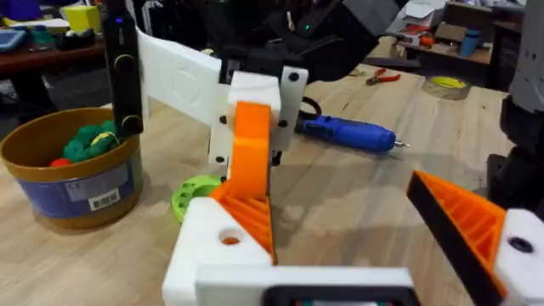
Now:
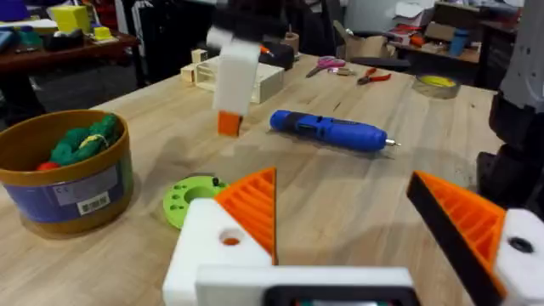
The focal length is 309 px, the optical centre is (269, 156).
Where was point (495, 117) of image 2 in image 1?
[505, 120]
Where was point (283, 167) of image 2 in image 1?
[290, 167]
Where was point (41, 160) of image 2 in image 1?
[54, 156]
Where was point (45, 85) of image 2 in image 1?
[57, 83]
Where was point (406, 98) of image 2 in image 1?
[415, 98]
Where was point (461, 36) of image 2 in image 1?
[472, 36]
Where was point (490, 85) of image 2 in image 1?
[502, 86]
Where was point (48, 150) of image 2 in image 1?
[61, 146]
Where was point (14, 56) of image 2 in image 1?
[27, 55]
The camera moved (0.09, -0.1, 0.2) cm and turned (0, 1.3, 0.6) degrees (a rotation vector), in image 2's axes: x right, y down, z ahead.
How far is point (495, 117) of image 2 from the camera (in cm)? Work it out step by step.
Match in image 1: (505, 120)
Lens distortion: small
With the camera's turn undone = (505, 120) rotated by (0, -1.3, -0.6) degrees = (494, 118)
Shift in x = 494 - 495 = -1 px, too small to triangulate
Estimated depth ~ 39.2 cm
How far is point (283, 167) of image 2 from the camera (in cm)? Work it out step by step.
Match in image 1: (290, 167)
Lens distortion: small
With the camera's turn undone = (290, 167) rotated by (0, -1.3, -0.6) degrees = (283, 167)
Shift in x = 283 - 283 = 0 px, too small to triangulate
Estimated depth ~ 48.5 cm
